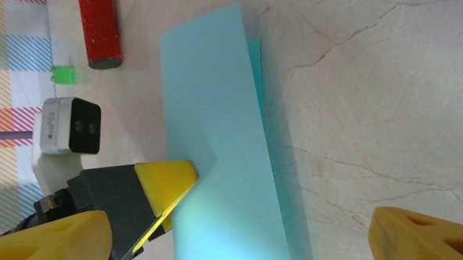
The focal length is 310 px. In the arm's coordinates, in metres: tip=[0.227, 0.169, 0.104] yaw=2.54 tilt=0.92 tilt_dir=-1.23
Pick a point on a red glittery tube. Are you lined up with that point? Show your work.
Red glittery tube: at (102, 39)
Where the gripper would land if lowered vertically: (372, 181)
Error right in the picture ~ -0.303 m
Error up in the picture ~ 0.132 m
Picture right, in the arm's axes = (cos(yaw), sin(yaw)) = (cos(2.54), sin(2.54)) = (-0.824, 0.566)
Picture up, in the arm's axes = (-sin(yaw), cos(yaw)) = (-0.566, -0.824)
Move = error right * picture right + error up * picture up = -0.303 * (-0.824, 0.566) + 0.132 * (-0.566, -0.824) = (0.175, -0.280) m
Target = tip + move = (0.227, 0.169) + (0.175, -0.280) = (0.402, -0.111) m
Distance to move = sqrt(0.175**2 + (-0.280)**2) = 0.330 m
Lined up (within 0.02 m)? 0.330 >= 0.02, so no
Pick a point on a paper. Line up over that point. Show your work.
Paper: at (230, 238)
Where the gripper would land if lowered vertically: (372, 181)
Error right in the picture ~ -0.085 m
Error up in the picture ~ -0.046 m
Picture right, in the arm's axes = (cos(yaw), sin(yaw)) = (cos(2.54), sin(2.54)) = (-0.824, 0.566)
Picture up, in the arm's axes = (-sin(yaw), cos(yaw)) = (-0.566, -0.824)
Move = error right * picture right + error up * picture up = -0.085 * (-0.824, 0.566) + (-0.046) * (-0.566, -0.824) = (0.096, -0.010) m
Target = tip + move = (0.227, 0.169) + (0.096, -0.010) = (0.323, 0.159) m
Distance to move = sqrt(0.096**2 + (-0.010)**2) = 0.097 m
Lined up already (within 0.02 m)? 0.097 >= 0.02, so no
